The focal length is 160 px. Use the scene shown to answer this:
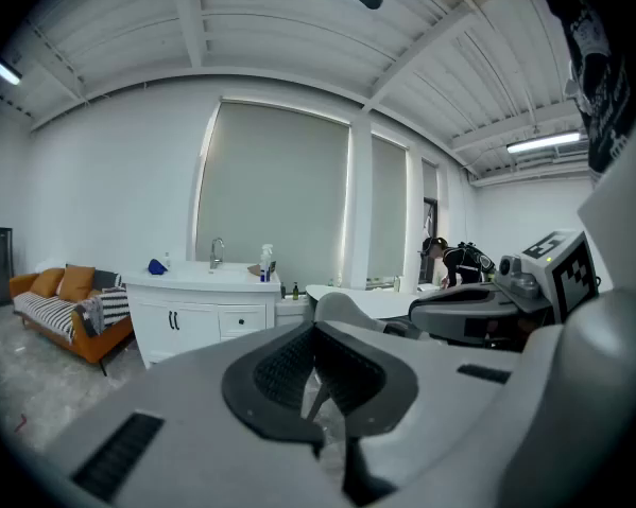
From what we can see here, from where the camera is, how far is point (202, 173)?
1228mm

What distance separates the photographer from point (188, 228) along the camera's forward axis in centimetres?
114.0

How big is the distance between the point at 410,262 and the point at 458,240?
136.3 centimetres

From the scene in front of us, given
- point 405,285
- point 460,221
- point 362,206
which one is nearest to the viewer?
point 362,206

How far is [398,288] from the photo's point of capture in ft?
6.582

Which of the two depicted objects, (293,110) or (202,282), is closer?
(202,282)

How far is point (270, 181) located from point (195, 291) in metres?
1.210

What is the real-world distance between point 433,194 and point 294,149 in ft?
8.237

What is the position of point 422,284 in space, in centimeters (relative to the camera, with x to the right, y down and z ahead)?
(164.4, 50.0, 228.2)

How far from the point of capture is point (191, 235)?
1210 millimetres

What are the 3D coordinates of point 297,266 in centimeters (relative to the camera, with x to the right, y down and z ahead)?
(-21.2, 13.5, 167.0)

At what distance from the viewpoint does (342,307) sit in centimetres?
81.3

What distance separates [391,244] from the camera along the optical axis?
208.7 cm

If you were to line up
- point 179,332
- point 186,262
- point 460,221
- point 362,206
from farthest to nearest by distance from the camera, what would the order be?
point 460,221
point 362,206
point 186,262
point 179,332

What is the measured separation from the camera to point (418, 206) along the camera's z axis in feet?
6.680

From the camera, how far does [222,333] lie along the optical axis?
33.39 inches

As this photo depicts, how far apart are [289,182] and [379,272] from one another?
5.138 feet

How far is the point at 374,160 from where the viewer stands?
1.901 metres

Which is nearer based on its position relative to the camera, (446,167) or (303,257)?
(303,257)

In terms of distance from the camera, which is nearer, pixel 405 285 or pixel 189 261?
pixel 189 261

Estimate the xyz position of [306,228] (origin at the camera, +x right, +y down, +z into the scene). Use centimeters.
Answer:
(-12.4, -27.0, 166.9)

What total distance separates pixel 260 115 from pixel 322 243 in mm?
1628

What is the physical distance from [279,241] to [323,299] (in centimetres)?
97.8
